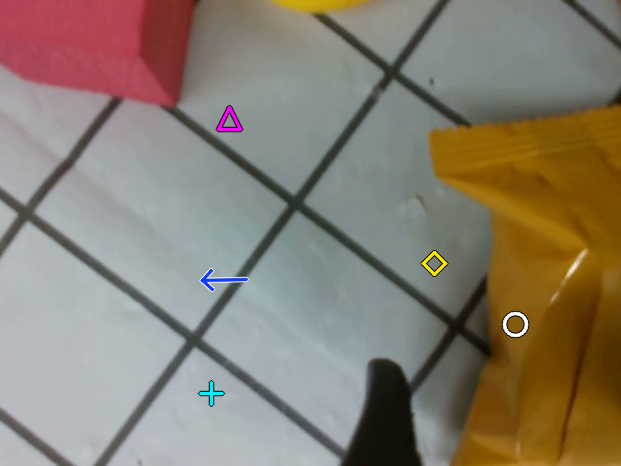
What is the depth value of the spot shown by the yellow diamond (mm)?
About 149 mm from the camera.
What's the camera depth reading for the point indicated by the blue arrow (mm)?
Roughly 145 mm.
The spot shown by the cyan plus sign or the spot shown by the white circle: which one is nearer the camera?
The spot shown by the white circle is nearer.
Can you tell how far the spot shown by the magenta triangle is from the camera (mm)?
About 149 mm from the camera.
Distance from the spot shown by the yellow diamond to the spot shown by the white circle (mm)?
~31 mm
